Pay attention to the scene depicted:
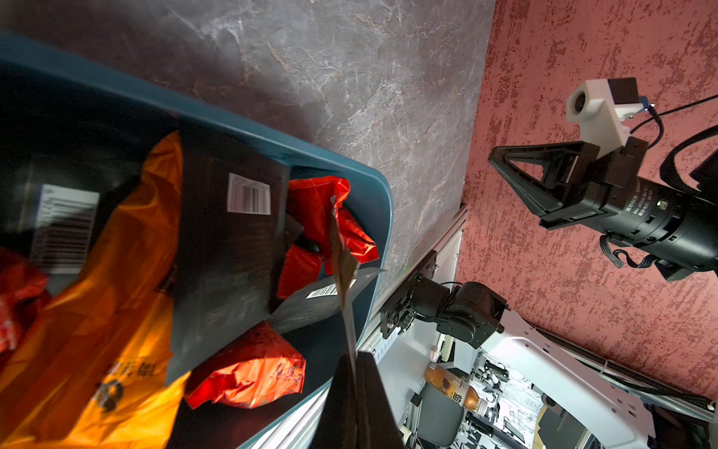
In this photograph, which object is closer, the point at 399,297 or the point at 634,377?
the point at 399,297

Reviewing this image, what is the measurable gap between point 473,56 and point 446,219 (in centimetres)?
29.4

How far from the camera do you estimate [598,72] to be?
1.446 feet

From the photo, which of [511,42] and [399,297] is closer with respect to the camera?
[399,297]

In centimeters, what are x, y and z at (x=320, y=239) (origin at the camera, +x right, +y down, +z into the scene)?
(-2.4, 1.1, 17.4)

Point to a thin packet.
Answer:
[344,264]

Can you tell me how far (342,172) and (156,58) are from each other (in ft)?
0.37

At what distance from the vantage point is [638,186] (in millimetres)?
227

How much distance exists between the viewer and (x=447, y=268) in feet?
2.23

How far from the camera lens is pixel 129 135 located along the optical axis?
11.5cm

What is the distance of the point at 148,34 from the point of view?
4.60 inches

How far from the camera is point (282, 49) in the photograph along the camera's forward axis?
0.17 meters

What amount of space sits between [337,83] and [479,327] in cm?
36.6

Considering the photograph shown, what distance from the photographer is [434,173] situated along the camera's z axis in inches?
17.25

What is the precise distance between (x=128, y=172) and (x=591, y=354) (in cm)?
90.2

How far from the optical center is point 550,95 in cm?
49.0

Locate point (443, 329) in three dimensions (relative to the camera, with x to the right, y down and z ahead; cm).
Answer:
(14.4, 16.4, 41.4)
